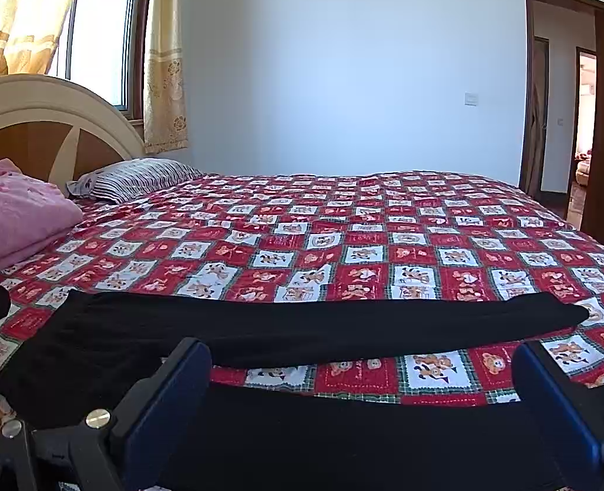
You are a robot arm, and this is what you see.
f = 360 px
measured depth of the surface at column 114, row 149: 1.57 m
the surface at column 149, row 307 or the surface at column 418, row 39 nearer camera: The surface at column 149, row 307
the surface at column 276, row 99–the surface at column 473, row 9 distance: 1.50 m
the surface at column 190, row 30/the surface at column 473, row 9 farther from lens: The surface at column 190, row 30
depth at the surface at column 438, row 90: 2.11 m
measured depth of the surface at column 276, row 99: 2.29 m
